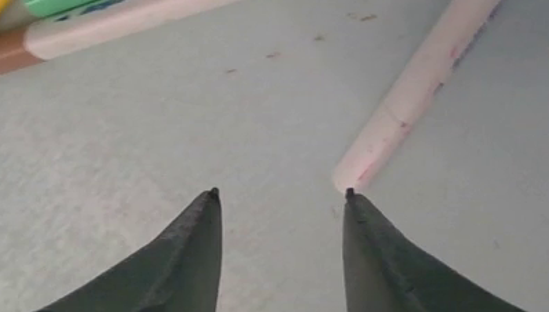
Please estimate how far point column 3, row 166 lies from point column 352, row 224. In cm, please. 14.9
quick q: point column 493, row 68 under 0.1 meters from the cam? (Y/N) N
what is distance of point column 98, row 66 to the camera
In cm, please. 19.8
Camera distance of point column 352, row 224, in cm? 12.1
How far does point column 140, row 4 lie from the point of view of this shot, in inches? 7.0
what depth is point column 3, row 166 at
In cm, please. 21.6
